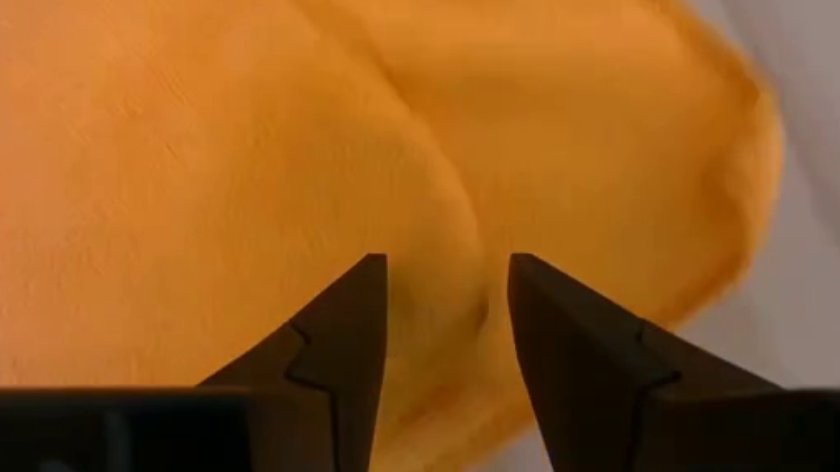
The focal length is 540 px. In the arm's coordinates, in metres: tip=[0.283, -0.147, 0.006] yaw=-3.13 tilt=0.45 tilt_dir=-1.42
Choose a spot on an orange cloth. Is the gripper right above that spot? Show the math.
Orange cloth: at (451, 236)
Where the gripper would land: (458, 270)
Gap right in the image ≈ -0.001 m
Gap up in the image ≈ 0.008 m
Image right, in the arm's axes = (cos(yaw), sin(yaw)) = (cos(-3.13), sin(-3.13)) = (-1.000, -0.012)
Image up, in the arm's axes = (-sin(yaw), cos(yaw)) = (0.012, -1.000)
Move = gap right × image right + gap up × image up = -0.001 × (-1.000, -0.012) + 0.008 × (0.012, -1.000) = (0.001, -0.008) m
Target = tip + move = (0.283, -0.147) + (0.001, -0.008) = (0.284, -0.155) m
Distance to move = √(0.001² + (-0.008)²) = 0.008 m
Lined up (within 0.02 m)? 0.008 < 0.02, so yes
